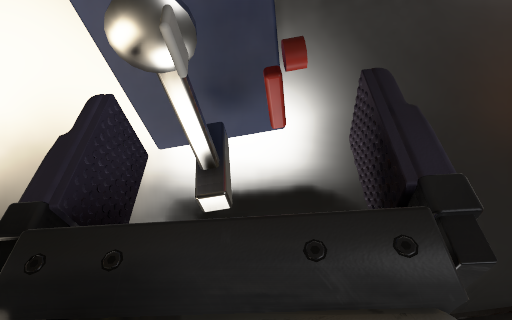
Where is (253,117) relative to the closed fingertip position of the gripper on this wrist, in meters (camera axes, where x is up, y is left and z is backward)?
(0.010, -0.005, -0.068)

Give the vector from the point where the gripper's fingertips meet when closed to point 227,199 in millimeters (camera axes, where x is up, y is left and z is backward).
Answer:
(-37, 7, -19)

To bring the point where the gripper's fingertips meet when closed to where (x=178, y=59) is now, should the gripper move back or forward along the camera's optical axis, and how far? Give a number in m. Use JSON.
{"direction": "back", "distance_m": 0.040}

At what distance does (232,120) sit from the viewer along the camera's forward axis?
19.9 centimetres

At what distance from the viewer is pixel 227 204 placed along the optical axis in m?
0.15

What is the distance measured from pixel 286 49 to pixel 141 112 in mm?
102

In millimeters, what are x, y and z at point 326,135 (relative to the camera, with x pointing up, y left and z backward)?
(19, -54, -235)

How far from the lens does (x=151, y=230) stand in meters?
0.07

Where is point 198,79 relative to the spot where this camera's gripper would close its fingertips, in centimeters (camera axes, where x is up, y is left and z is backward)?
(2.7, 2.6, -4.2)

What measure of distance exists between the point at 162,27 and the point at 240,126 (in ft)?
0.40

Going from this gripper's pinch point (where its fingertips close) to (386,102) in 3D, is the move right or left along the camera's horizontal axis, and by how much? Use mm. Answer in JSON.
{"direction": "right", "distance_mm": 48}

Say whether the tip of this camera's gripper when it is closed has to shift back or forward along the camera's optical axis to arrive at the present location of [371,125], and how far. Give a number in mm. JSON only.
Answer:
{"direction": "back", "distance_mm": 28}

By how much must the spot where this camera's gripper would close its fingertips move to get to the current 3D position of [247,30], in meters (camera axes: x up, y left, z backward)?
(0.047, -0.002, -0.022)

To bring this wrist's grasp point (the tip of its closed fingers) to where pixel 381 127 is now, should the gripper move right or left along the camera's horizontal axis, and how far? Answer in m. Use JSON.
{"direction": "right", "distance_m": 0.045}

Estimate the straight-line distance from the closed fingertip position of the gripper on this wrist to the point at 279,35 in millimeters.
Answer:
65

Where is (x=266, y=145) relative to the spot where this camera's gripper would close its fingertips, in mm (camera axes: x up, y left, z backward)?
(-7, -15, -106)

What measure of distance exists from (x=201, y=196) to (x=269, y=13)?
94 mm

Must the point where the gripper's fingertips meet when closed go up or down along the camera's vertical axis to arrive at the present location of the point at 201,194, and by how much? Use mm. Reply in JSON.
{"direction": "down", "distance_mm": 34}

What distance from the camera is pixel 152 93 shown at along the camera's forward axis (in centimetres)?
17.6

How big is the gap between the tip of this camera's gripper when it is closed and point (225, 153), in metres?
0.04
